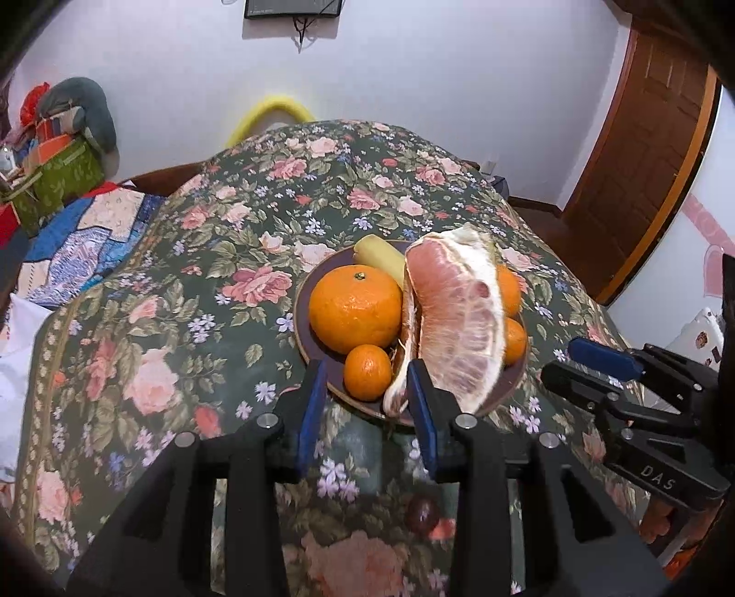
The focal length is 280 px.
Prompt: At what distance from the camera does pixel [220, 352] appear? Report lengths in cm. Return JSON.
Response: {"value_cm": 17.8}

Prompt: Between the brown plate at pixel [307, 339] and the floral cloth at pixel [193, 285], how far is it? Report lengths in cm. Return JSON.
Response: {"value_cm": 11.2}

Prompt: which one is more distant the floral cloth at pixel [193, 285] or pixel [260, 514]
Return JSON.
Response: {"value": "floral cloth at pixel [193, 285]"}

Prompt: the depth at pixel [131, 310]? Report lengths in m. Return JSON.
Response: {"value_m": 0.173}

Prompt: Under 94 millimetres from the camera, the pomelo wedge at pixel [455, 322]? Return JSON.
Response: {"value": false}

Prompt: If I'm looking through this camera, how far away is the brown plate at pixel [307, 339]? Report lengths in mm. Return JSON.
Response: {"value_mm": 196}

